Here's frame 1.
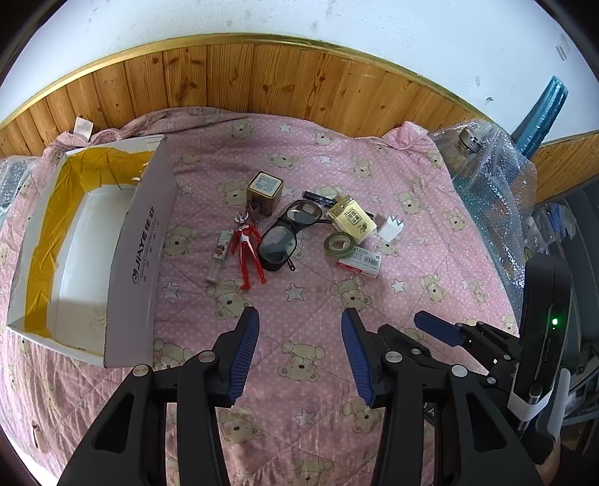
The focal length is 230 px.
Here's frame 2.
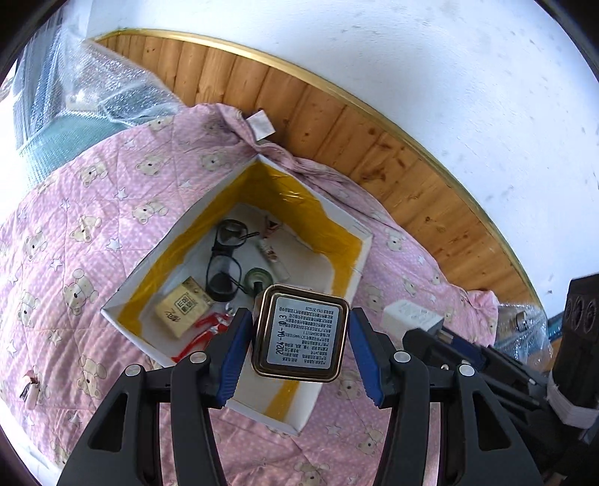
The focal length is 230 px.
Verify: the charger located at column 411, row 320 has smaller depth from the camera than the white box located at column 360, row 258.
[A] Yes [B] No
[A]
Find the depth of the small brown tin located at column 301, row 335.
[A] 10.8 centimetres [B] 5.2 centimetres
[A]
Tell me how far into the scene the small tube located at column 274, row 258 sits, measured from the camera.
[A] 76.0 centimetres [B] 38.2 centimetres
[B]
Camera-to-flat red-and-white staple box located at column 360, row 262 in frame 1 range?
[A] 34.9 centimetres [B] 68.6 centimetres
[A]
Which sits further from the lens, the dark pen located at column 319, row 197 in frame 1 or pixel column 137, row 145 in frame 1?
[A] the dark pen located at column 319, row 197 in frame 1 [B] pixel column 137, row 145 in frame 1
[A]
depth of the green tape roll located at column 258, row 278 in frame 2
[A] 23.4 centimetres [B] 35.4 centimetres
[B]
